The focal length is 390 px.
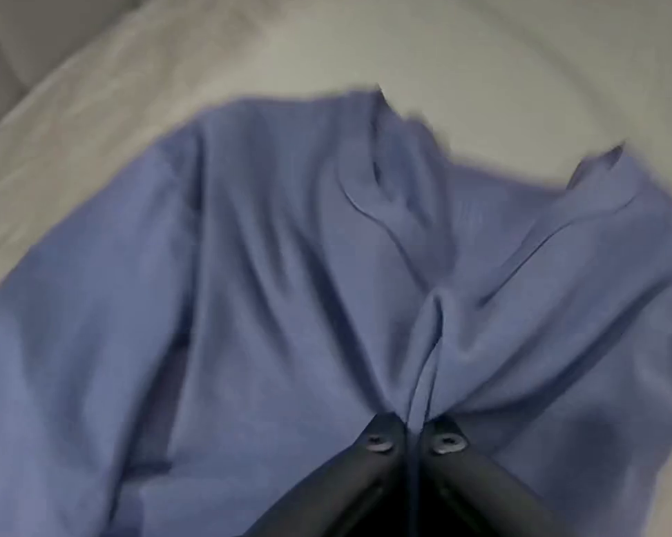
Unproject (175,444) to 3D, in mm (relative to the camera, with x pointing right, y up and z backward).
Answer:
(-69, -73, -148)

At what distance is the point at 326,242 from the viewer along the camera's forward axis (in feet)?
0.550

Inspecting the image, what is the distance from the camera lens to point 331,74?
24.4 cm

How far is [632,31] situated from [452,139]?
297 millimetres

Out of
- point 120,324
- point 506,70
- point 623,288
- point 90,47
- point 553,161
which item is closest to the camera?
point 623,288

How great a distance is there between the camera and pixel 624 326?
140mm

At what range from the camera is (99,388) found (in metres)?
0.157

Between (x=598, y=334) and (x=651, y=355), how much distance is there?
0.034 metres

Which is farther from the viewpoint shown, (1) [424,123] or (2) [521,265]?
(1) [424,123]

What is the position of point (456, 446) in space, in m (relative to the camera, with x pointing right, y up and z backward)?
(0.027, -0.043, -0.085)

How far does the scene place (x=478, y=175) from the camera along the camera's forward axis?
0.623ft

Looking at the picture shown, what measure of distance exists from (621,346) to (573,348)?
0.028 m

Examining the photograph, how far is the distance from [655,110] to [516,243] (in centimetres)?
20.3

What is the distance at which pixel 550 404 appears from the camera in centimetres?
13.2

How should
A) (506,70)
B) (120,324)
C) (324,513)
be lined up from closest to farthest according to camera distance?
1. (324,513)
2. (120,324)
3. (506,70)

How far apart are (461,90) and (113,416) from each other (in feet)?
0.871

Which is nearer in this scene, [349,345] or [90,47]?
[349,345]

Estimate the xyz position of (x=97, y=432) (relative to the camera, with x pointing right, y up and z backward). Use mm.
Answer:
(-110, -73, -149)

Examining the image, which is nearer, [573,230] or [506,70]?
[573,230]

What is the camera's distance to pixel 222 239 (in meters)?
0.172

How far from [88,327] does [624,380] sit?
244 millimetres

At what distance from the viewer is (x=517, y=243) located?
0.531 feet

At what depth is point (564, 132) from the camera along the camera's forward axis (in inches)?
8.13
